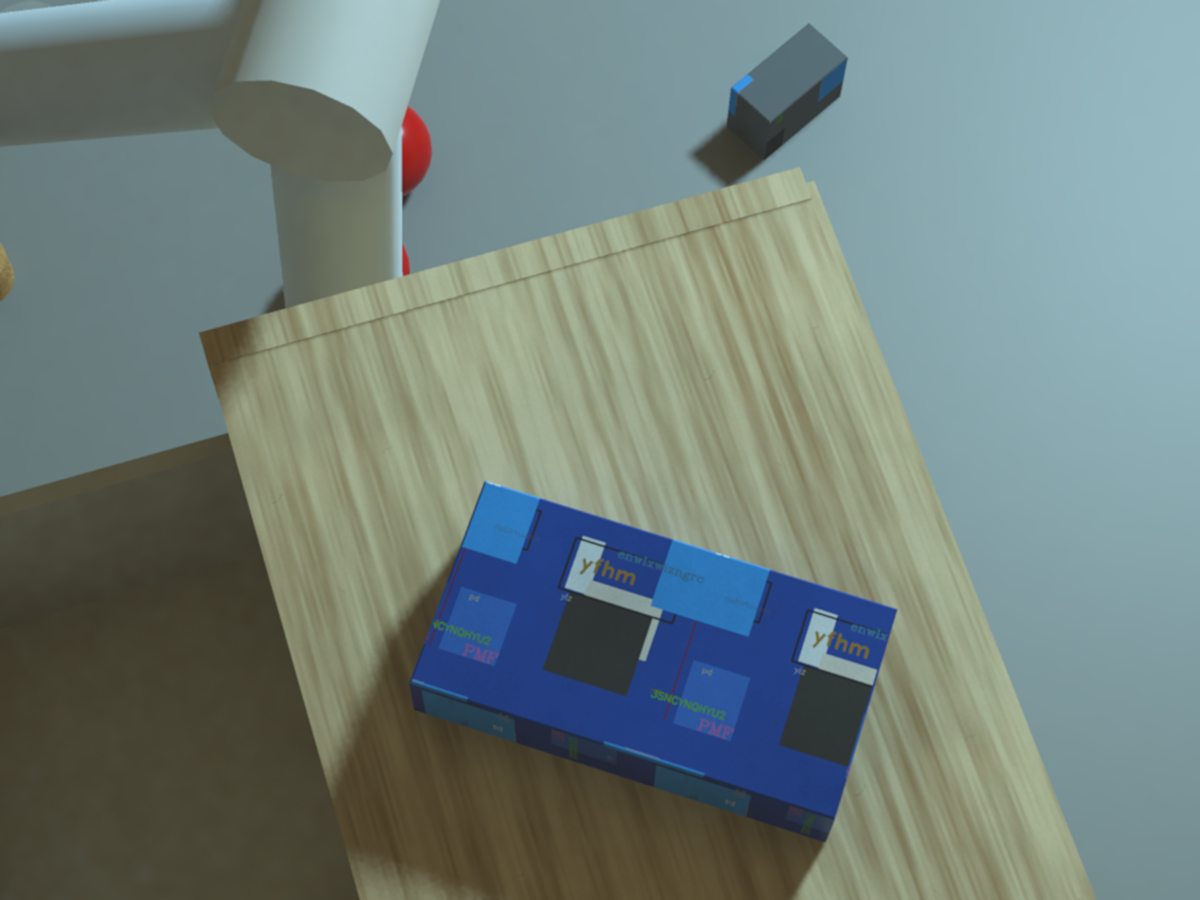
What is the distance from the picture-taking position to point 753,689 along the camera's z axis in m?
0.87

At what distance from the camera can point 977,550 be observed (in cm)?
163.4

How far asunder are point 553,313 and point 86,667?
270 mm

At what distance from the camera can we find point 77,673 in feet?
3.52

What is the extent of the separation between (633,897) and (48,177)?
0.99 metres

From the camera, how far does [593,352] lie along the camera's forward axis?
3.144 ft

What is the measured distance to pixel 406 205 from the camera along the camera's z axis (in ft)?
5.66

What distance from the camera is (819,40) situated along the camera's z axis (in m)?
1.72

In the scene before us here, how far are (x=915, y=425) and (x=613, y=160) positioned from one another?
279mm

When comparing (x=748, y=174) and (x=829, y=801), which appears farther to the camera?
(x=748, y=174)

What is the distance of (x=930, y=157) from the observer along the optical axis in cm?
174.4

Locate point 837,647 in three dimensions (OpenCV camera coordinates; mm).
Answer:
(82, 69, 880)

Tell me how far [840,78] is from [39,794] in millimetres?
883

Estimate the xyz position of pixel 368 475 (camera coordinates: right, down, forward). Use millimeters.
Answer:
(-86, 9, 938)

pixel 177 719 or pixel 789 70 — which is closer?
pixel 177 719

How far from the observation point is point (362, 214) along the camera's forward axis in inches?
39.75

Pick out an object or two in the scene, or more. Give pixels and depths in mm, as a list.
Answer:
- box [653,660]: 877 mm
